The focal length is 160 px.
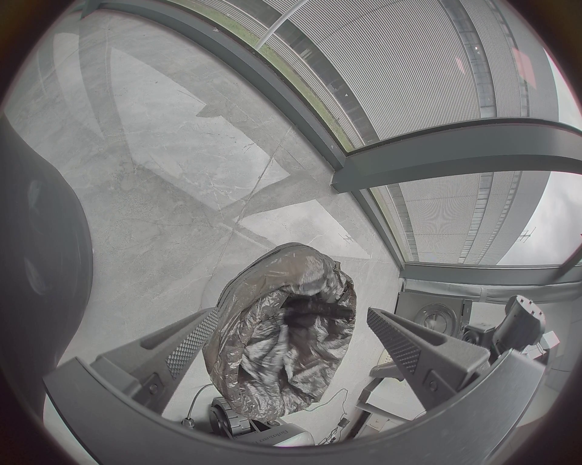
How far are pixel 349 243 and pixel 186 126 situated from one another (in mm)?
729

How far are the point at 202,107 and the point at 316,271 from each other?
447 mm

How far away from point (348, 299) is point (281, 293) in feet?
0.464

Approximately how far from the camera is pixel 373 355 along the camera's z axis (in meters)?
1.094

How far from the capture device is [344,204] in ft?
2.215

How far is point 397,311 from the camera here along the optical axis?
139.2 cm

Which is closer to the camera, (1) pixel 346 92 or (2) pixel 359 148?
(1) pixel 346 92

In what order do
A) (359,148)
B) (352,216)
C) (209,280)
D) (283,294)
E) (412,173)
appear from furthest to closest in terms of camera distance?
1. (352,216)
2. (359,148)
3. (412,173)
4. (209,280)
5. (283,294)

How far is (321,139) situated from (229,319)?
0.599 meters

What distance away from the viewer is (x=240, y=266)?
36.8cm

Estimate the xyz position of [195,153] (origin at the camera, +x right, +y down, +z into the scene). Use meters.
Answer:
(-0.212, -0.178, 0.293)

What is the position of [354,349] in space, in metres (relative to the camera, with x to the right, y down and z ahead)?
(0.398, 0.727, 0.803)

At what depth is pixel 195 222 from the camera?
0.301 meters

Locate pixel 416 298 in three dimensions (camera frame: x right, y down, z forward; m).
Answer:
(1.336, 0.688, 1.319)

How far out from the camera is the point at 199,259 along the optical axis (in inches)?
12.03

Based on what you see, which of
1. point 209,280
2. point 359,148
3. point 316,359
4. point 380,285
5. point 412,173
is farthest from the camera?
point 380,285

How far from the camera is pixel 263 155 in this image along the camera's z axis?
410 mm

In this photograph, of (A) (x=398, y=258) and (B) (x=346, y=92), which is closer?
(B) (x=346, y=92)

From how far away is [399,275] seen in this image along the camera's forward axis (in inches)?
56.54

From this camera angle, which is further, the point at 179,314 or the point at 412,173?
the point at 412,173

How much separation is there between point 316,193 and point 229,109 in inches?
15.21

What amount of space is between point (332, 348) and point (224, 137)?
1.675ft

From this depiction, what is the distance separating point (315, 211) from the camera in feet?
1.802
